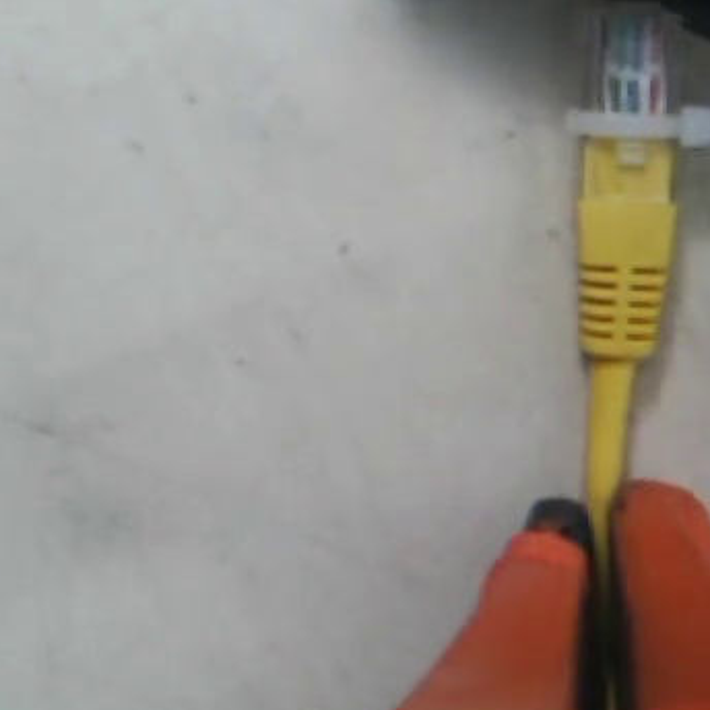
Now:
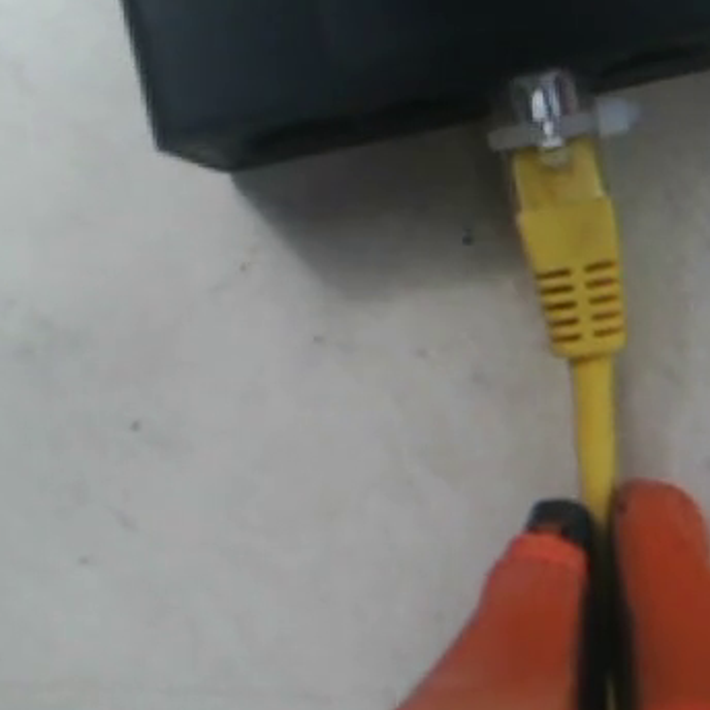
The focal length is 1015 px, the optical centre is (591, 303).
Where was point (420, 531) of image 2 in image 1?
[577, 454]
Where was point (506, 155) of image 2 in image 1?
moved
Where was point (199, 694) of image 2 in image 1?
[304, 535]
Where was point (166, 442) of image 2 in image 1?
[366, 274]
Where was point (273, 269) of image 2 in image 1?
[536, 142]
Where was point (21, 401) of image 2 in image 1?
[239, 178]
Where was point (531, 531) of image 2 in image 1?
on the gripper
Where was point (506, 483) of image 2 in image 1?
[676, 439]
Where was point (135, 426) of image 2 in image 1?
[342, 246]
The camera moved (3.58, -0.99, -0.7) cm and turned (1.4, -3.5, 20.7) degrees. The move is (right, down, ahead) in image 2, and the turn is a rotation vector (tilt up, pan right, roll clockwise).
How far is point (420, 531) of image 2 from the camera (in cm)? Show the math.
Match in image 1: (577, 454)
Lens distortion: small
Without the rotation = (577, 454) rotated by (-1.4, 3.5, -20.7) degrees = (697, 463)
Shift in x = 697 − 420 = 277 px
Pixels from centre = 697 − 591 = 106 px
Depth = (focal length × move right − pixels from centre × move ahead) / shift = (1015 × 3.58 − 106 × (-0.7)) / 277 = (3633.7 − (-74.2)) / 277 = 3707.9 / 277 = 13.4 cm
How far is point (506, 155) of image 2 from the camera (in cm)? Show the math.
Match in image 1: it moved, so can't triangulate
Depth by eye ≈ 11.7 cm
